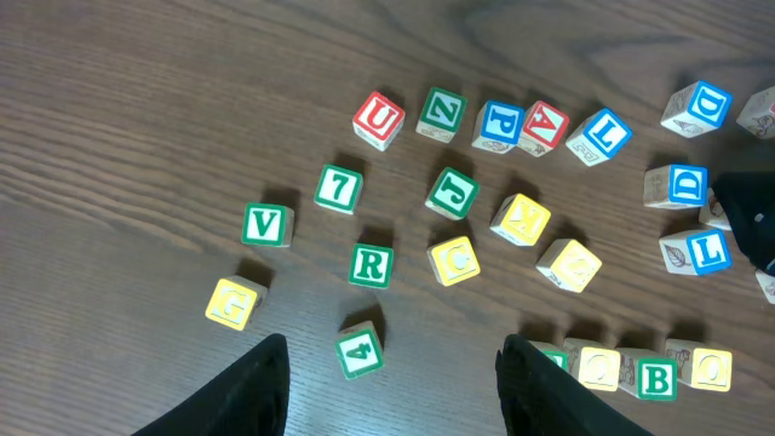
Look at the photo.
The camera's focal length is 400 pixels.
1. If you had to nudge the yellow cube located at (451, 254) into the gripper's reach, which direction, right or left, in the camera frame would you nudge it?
Left
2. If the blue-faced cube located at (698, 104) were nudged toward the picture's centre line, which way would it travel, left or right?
Left
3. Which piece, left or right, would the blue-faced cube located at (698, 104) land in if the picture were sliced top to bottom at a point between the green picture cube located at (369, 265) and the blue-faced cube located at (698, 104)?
Right
